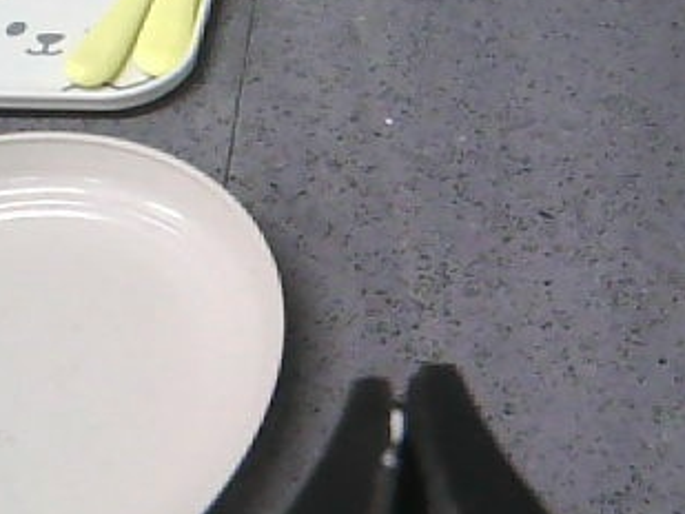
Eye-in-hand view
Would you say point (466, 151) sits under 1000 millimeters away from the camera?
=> Yep.
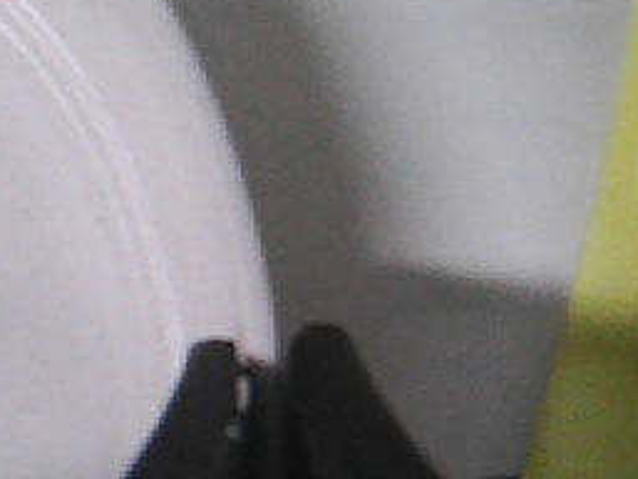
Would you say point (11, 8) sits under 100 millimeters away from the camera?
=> Nope.
